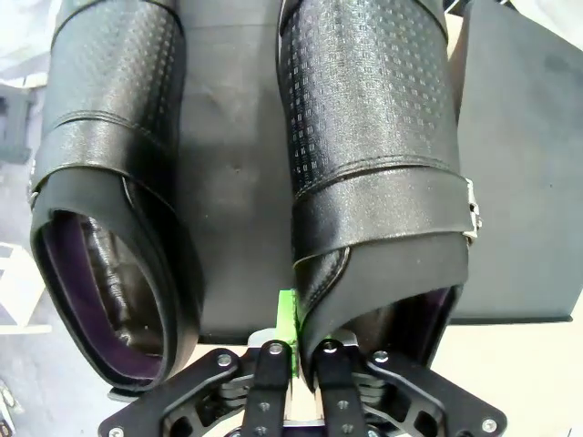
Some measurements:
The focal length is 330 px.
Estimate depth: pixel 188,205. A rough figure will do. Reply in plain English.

From the lens, pixel 188,205 is about 21 cm away.

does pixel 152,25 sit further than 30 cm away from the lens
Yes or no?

No

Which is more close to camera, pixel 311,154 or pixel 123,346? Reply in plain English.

Comparing pixel 311,154 and pixel 123,346, the smaller distance from the camera belongs to pixel 311,154.

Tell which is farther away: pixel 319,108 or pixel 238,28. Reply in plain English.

Depth comparison of pixel 319,108 and pixel 238,28: the farther is pixel 238,28.

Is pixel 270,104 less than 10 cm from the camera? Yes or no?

No

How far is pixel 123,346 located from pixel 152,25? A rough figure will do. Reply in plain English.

Pixel 123,346 and pixel 152,25 are 18 cm apart.

